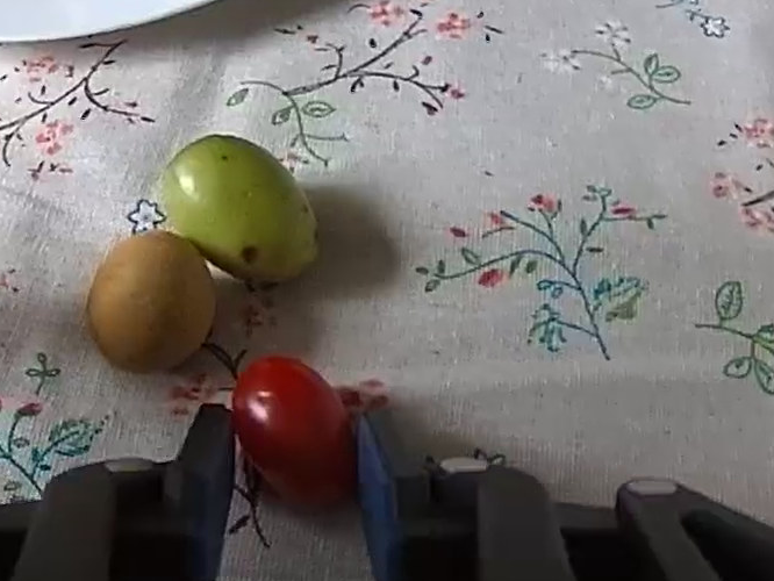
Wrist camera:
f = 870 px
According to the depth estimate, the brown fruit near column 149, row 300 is 0.175 m from the camera.
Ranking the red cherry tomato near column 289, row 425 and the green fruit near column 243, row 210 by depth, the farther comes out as the green fruit.
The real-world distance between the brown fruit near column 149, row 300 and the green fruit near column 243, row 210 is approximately 0.028 m.
